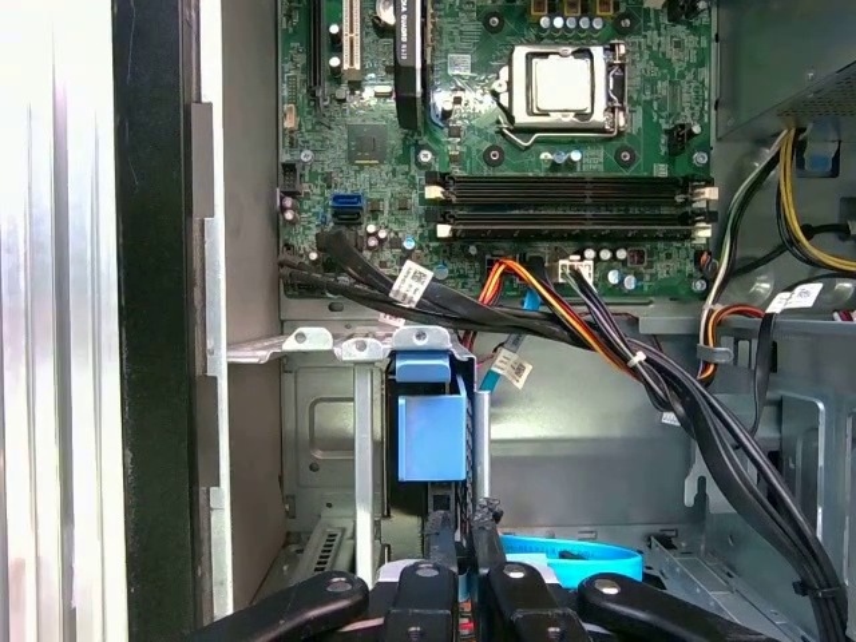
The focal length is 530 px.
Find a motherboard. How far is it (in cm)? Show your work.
Position in the image: (462, 134)
Edges: (281, 151), (709, 151)
Size in pixels = 709 - 281 = 428 px
True size ≈ 24.5 cm
Depth = focal length * true size / size in pixels = 530 * 24.5 / 428 = 30.3 cm
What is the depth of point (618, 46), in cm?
29.7
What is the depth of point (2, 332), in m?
0.314
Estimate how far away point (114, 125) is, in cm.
14.1
